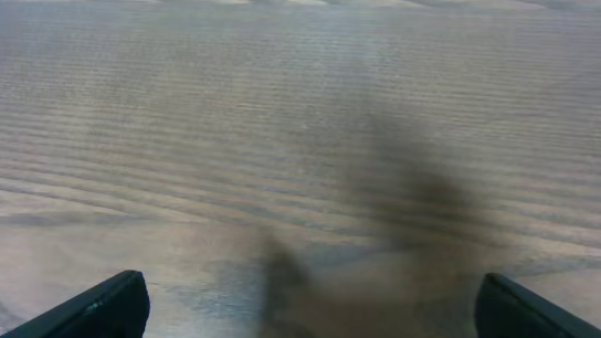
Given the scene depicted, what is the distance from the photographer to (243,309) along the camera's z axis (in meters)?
0.175

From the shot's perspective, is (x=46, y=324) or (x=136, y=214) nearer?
(x=46, y=324)

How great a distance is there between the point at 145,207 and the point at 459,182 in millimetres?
176

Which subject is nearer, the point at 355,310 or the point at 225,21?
the point at 355,310

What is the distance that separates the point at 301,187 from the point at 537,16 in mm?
211

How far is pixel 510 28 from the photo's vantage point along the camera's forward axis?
0.244 meters

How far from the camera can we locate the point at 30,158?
22.9 centimetres

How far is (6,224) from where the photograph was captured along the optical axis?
0.209 metres

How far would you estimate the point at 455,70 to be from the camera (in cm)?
23.1

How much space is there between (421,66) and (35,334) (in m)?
0.235

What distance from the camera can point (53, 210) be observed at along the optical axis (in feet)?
0.690

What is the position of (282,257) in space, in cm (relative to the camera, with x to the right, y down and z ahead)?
(-0.9, 4.5, 18.5)

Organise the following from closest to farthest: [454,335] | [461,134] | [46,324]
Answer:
[46,324] < [454,335] < [461,134]

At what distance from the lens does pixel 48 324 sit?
0.066 m

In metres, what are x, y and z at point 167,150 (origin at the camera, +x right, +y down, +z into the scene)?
(-0.082, -0.011, 0.222)

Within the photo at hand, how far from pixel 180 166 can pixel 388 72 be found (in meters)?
0.145

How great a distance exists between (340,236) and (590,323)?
0.118 m

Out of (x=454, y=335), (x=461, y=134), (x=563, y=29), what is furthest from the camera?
(x=563, y=29)

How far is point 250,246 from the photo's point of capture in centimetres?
18.9

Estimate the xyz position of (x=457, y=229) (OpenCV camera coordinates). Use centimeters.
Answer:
(8.1, 3.1, 18.3)

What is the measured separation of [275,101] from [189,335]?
142mm

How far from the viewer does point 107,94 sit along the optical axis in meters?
0.249

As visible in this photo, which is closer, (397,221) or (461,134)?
(397,221)
